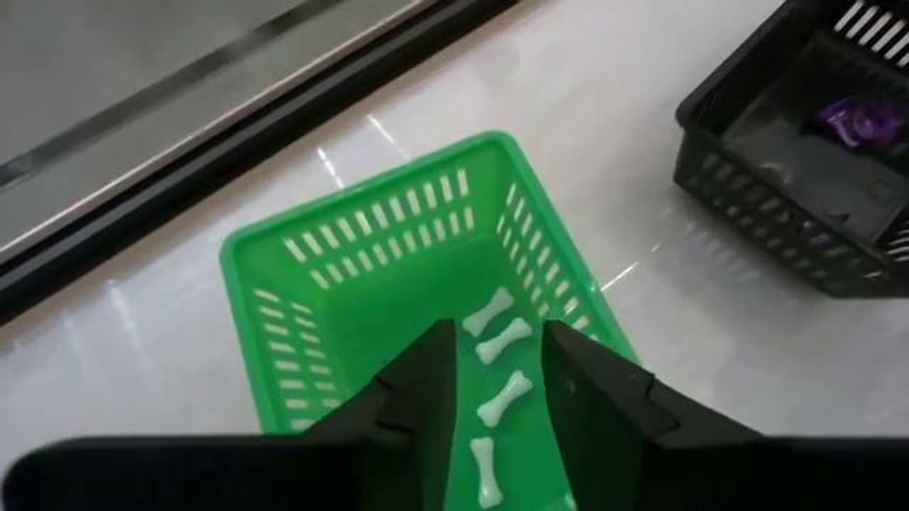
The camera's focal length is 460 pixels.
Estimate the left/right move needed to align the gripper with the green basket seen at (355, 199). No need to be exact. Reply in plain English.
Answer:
The arm's lateral step to align the jaws with the green basket seen at (355, 199) is 48mm to the left.
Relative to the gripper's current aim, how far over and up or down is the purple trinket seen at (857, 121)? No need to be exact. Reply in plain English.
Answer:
In the wrist camera view, aligning the jaws with the purple trinket seen at (857, 121) takes a move of 184mm to the right and 43mm up.
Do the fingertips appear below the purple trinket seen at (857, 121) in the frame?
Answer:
Yes.
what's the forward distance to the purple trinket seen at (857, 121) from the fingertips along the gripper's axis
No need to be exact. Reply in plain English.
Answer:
Depth-wise, along the approach, the purple trinket seen at (857, 121) lies in front of the fingers by 137mm.
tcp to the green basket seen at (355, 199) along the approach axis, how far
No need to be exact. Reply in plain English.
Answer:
Along where the gripper points, the separation between its tips and the green basket seen at (355, 199) is 68mm.
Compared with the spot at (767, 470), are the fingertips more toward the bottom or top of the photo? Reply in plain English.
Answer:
The fingertips are closer to the top edge than the spot at (767, 470).
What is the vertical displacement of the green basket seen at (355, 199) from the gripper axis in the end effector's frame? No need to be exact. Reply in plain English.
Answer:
In the gripper frame, the vertical correction needed to align with the green basket seen at (355, 199) is 19mm up.
